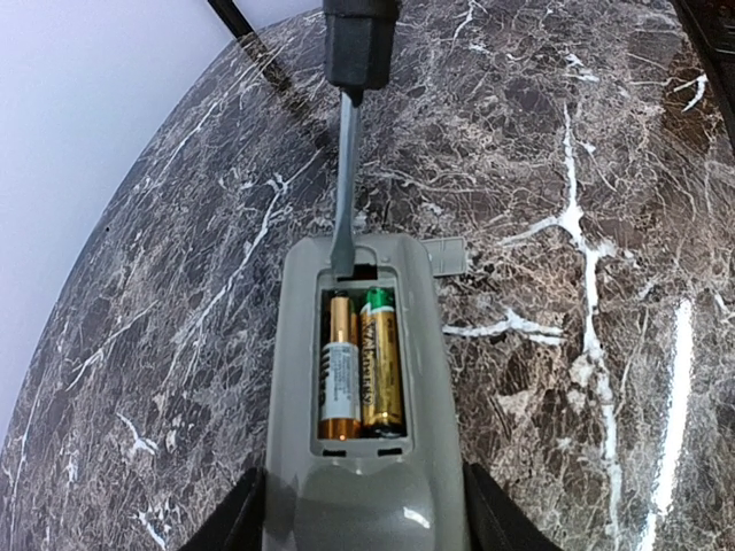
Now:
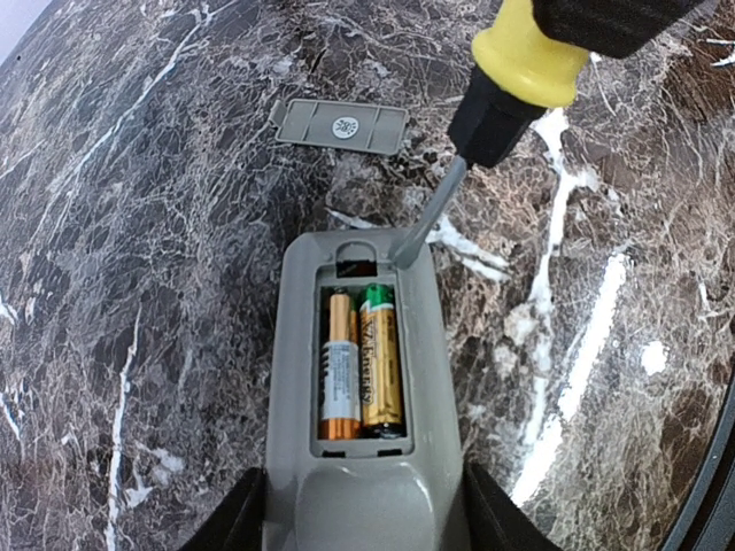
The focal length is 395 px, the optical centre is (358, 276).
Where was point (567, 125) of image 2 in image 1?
[582, 213]
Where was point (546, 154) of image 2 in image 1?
[571, 241]
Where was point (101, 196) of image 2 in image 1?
[229, 343]
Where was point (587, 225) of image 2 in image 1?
[614, 284]
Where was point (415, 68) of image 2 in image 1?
[460, 201]
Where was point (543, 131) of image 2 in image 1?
[565, 224]
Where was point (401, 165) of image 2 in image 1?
[469, 280]
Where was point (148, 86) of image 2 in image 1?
[249, 250]
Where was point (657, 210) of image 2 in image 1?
[665, 253]
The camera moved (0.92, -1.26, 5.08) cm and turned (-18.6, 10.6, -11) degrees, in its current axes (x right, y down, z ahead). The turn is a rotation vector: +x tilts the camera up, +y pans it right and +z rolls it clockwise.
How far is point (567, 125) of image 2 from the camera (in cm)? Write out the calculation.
Same point in image 1: (582, 213)
Lens distortion: too large to triangulate
Estimated depth ≈ 14.3 cm
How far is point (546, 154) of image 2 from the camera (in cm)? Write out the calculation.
Same point in image 1: (571, 241)
Lens distortion: too large to triangulate
Estimated depth ≈ 14.2 cm
